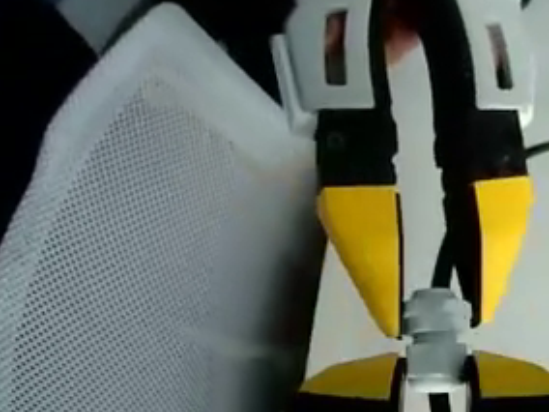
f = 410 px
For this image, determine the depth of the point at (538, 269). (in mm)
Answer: 217 mm.
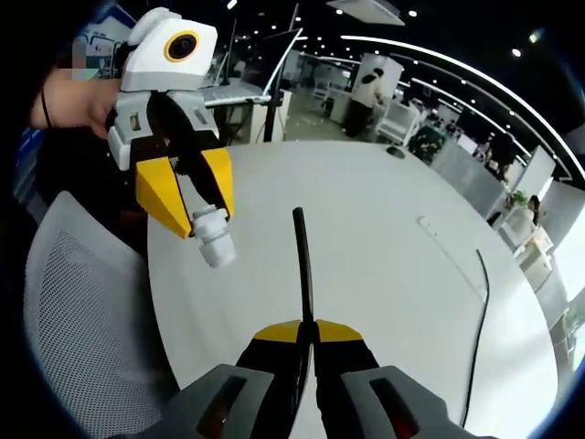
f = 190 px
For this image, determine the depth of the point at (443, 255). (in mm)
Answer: 376 mm.
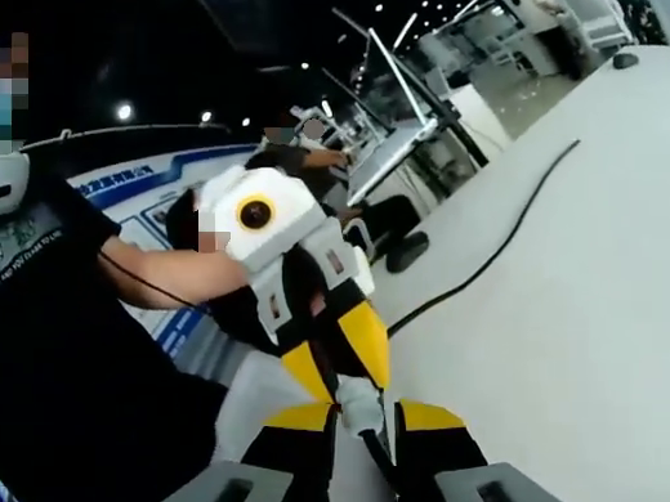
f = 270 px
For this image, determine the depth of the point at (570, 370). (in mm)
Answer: 144 mm.
